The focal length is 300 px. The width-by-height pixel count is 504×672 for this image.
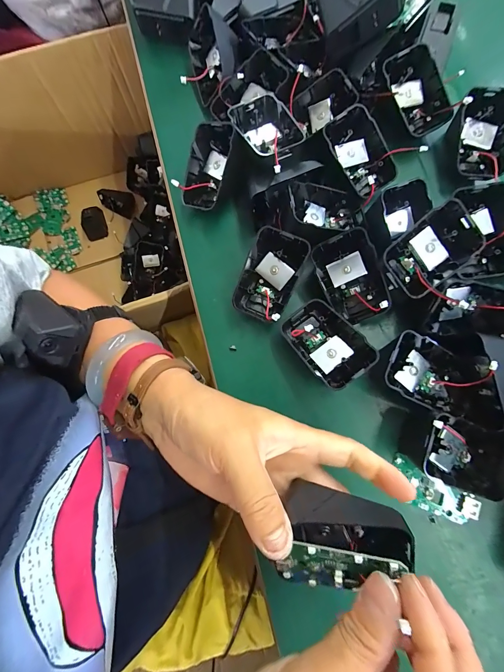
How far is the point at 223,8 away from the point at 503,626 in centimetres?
55.0

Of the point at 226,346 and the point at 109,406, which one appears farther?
the point at 226,346

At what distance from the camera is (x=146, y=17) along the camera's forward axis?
0.983ft

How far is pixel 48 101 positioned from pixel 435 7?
562mm

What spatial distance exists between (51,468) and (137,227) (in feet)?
1.69

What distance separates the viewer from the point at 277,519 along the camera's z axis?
142 mm

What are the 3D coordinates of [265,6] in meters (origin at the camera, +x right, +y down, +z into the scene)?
(0.013, -0.310, 0.282)

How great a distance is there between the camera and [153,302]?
0.36 meters

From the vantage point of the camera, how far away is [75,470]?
0.605ft

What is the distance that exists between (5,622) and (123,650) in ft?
0.74

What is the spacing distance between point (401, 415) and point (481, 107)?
10.60 inches

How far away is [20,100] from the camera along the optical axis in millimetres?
486

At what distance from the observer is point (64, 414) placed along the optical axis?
7.46 inches

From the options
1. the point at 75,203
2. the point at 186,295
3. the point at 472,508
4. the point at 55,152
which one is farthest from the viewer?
the point at 75,203

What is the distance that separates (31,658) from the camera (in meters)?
0.15

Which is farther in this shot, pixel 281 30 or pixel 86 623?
pixel 281 30

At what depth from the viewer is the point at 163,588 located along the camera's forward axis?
0.31 metres

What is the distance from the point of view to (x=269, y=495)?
5.65 inches

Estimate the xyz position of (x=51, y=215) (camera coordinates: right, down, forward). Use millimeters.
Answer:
(-420, -253, 630)

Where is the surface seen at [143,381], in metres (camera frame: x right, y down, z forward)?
(-0.072, 0.030, 0.200)

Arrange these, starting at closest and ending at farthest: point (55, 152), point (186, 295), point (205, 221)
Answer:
point (205, 221)
point (186, 295)
point (55, 152)

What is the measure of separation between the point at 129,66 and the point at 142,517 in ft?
2.11

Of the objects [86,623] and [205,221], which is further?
[205,221]
